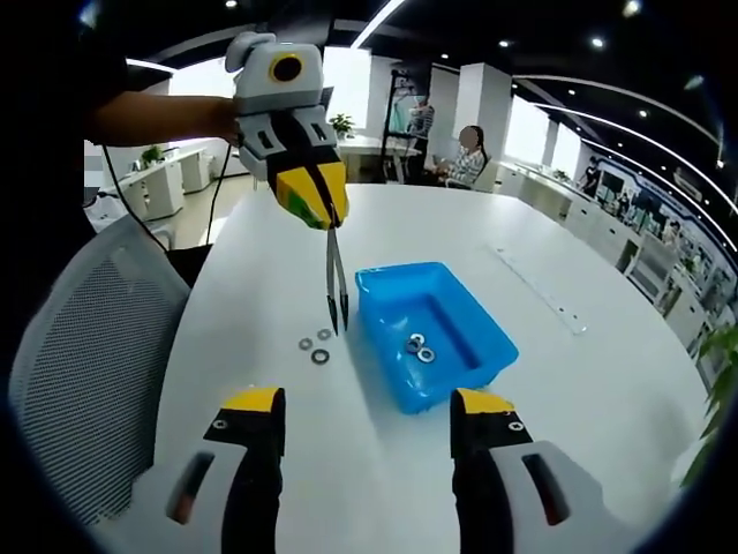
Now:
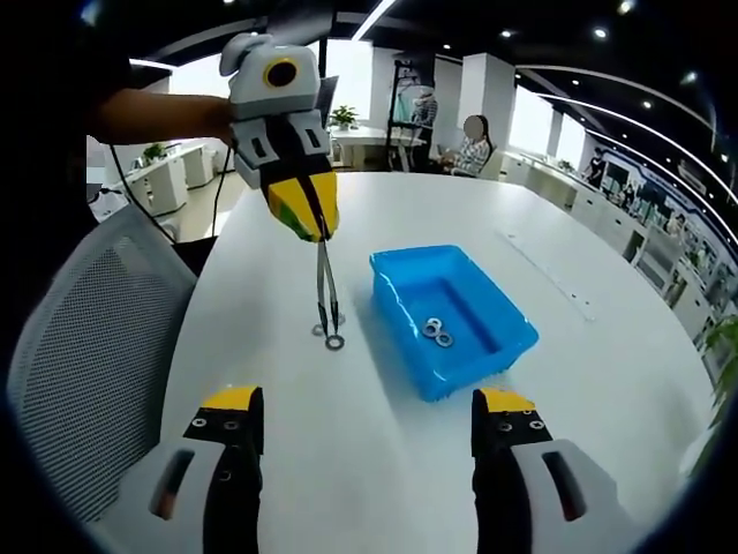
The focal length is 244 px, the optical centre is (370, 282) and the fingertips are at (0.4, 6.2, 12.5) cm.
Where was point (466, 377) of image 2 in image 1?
[443, 394]
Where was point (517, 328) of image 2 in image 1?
[498, 345]
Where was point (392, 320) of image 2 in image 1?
[376, 336]
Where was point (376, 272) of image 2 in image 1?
[361, 290]
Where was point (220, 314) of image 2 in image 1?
[214, 327]
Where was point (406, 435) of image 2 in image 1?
[386, 448]
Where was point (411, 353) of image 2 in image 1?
[393, 368]
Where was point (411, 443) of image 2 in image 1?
[391, 456]
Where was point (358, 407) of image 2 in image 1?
[341, 419]
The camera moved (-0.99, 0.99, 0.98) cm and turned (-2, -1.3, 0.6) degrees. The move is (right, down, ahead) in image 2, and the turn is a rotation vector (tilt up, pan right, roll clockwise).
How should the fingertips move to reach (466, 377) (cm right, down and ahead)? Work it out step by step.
Match in image 1: (443, 394)
Lens distortion: too large to triangulate
Depth by eye ~ 16.1 cm
Right of the camera ~ 7.1 cm
Down from the camera ~ 7.1 cm
From the fingertips = (right, down, depth) - fingertips = (7.1, 7.1, 16.1) - (0.4, 6.2, 12.5) = (6.7, 0.9, 3.6) cm
Would the fingertips close on that exact spot? no
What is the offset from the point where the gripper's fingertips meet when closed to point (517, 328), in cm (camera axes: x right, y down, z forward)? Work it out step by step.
Match in image 1: (498, 345)
Lens distortion: too large to triangulate
Depth by eye ~ 21.3 cm
Right of the camera ~ 14.9 cm
Down from the camera ~ 4.7 cm
From the fingertips = (right, down, depth) - fingertips = (14.9, 4.7, 21.3) - (0.4, 6.2, 12.5) = (14.5, -1.5, 8.8) cm
Would the fingertips close on that exact spot? no
